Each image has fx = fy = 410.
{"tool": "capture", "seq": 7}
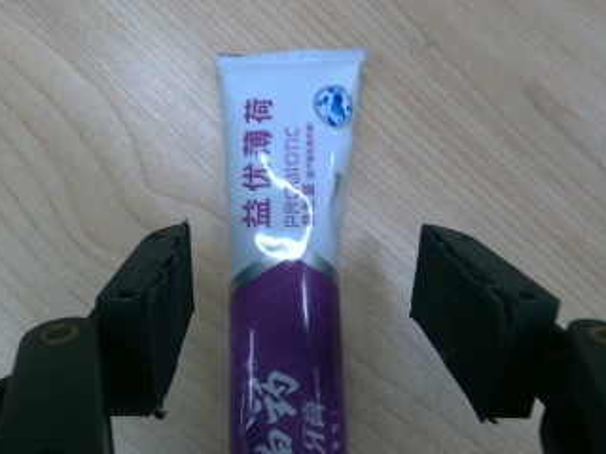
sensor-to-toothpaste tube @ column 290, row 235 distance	11.2 cm
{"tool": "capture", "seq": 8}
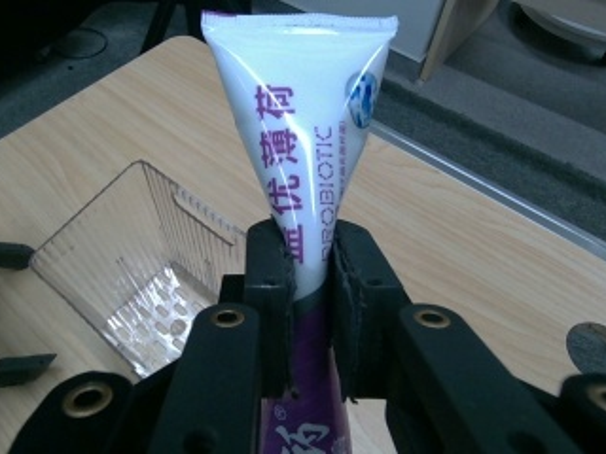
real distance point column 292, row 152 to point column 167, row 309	26.5 cm
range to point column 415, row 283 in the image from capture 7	10.0 cm
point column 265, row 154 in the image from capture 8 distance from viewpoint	8.1 cm
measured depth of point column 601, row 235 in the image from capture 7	14.0 cm
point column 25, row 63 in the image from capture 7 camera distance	12.8 cm
